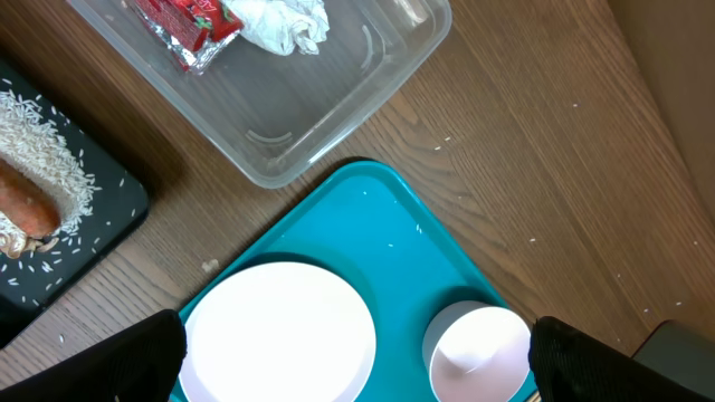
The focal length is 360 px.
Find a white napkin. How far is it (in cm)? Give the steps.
Position in the image: (286, 22)
Edge pixels: (245, 27), (329, 27)
Size in pixels = 329 - 245 = 84 px
Actual size ≈ 6.5 cm
Depth = focal length × actual size / size in pixels = 360 × 6.5 / 84 = 27.9 cm
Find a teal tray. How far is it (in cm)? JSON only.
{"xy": [361, 229], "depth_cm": 36.5}
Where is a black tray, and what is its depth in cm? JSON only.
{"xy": [120, 201], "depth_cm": 29.8}
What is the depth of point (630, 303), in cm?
47.5
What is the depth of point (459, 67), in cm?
36.8
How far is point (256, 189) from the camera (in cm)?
33.6
